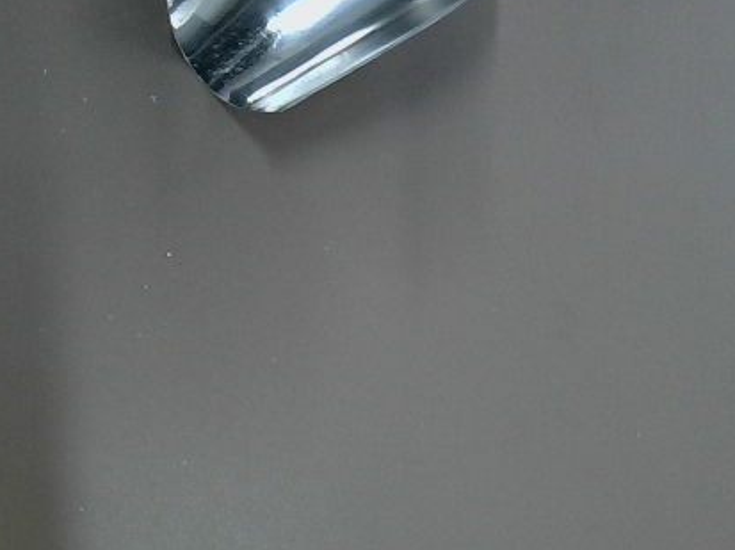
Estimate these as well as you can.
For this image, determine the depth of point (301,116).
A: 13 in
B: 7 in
A
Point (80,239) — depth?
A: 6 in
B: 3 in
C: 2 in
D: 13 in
D
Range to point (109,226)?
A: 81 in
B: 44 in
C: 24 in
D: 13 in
D
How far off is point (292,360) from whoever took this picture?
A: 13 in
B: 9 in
A
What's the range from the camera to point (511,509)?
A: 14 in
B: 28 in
A
